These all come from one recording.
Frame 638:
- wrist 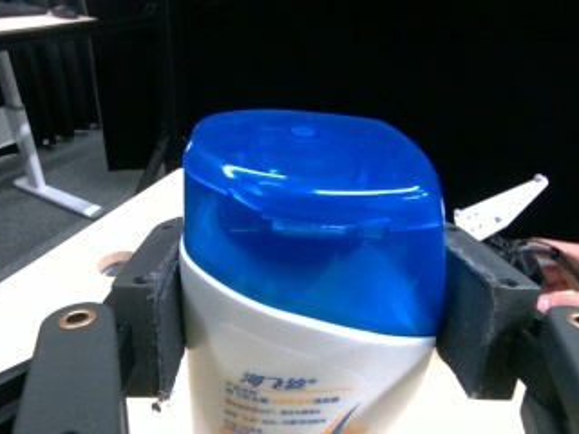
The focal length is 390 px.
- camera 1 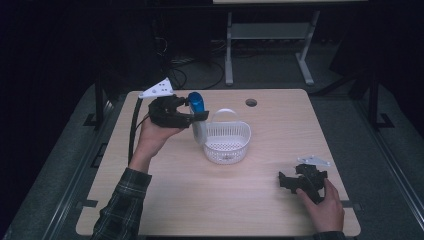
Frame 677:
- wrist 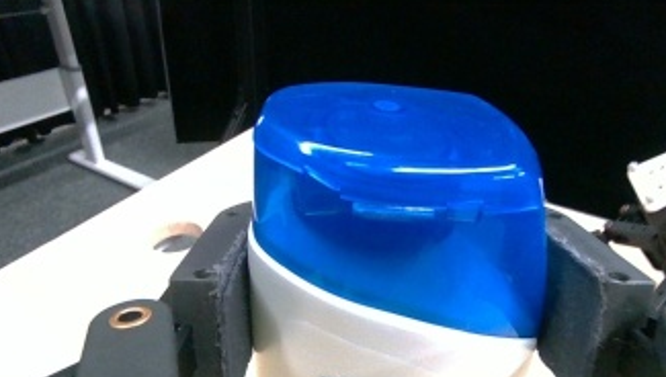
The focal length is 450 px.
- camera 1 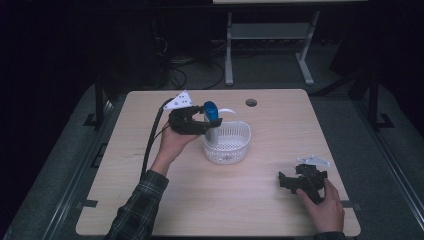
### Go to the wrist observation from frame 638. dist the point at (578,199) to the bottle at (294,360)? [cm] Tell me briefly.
About 70.3 cm apart.

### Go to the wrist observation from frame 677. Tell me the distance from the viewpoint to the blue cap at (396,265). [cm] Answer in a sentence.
The camera is 6.8 cm from the blue cap at (396,265).

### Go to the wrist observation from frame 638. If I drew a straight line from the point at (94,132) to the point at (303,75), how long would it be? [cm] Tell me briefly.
Just about 180.6 cm.

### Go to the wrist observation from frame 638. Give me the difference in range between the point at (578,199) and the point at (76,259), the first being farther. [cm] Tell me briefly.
17.3 cm more distance.

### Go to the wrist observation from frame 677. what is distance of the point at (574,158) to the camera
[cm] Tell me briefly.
Approximately 61.9 cm.

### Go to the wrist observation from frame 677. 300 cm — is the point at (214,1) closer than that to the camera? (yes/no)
yes

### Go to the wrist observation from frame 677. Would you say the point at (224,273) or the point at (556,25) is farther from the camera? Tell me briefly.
The point at (556,25), by depth.

